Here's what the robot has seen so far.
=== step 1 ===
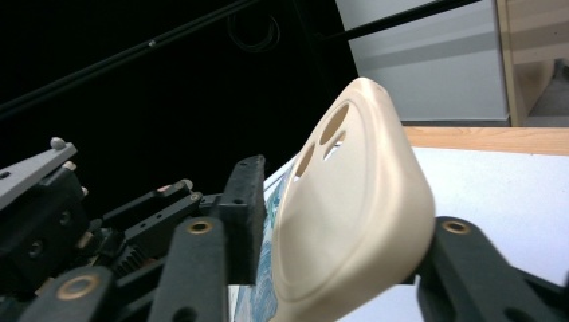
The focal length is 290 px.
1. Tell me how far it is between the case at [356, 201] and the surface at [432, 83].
~1624 mm
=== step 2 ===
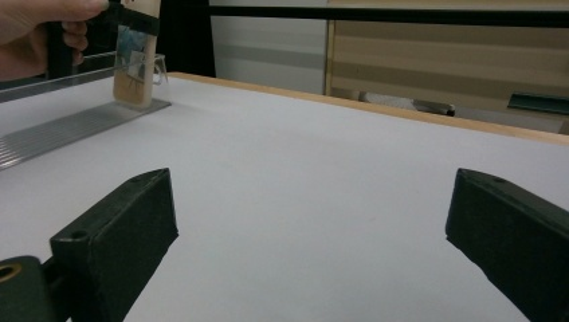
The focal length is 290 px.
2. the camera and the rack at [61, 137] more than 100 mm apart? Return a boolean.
true
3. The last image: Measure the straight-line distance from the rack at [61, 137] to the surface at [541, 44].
~1456 mm
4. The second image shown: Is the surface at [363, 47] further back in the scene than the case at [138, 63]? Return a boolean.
true
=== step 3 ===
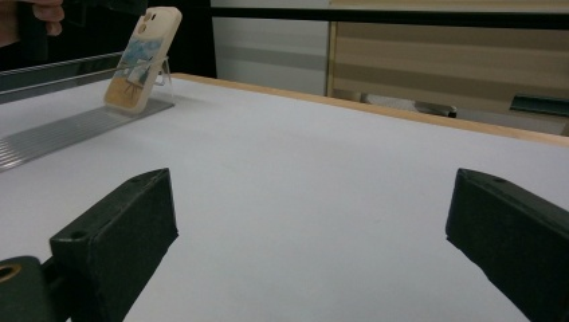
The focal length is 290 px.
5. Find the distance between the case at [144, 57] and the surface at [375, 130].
~338 mm
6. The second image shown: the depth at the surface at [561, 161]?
~291 mm
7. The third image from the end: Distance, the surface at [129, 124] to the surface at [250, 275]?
~1208 mm
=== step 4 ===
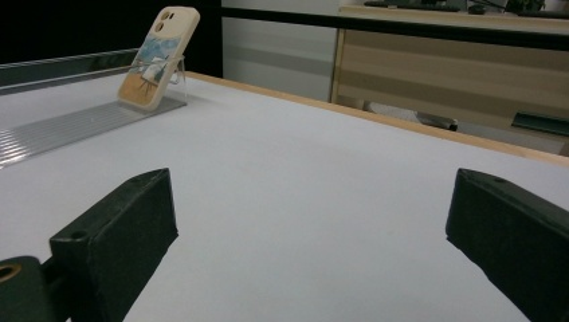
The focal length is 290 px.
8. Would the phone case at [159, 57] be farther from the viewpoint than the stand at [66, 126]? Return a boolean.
true
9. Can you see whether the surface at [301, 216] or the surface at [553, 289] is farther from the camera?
the surface at [301, 216]
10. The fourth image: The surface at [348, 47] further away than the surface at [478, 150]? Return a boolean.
true
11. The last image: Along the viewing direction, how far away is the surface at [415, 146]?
~361 mm
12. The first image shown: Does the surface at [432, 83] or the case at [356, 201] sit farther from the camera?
the surface at [432, 83]
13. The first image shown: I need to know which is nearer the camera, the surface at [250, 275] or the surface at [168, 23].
the surface at [250, 275]
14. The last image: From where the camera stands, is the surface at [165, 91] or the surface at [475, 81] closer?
the surface at [165, 91]
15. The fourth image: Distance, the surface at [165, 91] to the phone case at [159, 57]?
~50 mm
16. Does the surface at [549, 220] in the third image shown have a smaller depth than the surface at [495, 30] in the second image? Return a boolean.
true
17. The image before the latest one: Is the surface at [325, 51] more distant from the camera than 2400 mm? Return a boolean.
false
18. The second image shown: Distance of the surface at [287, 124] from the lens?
~385 mm
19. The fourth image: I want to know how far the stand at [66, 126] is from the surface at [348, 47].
~1328 mm
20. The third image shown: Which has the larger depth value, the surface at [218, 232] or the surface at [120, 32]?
the surface at [120, 32]
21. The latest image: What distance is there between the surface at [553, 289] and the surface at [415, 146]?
~318 mm
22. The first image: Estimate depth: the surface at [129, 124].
~1122 mm
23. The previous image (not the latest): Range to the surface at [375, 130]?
~367 mm
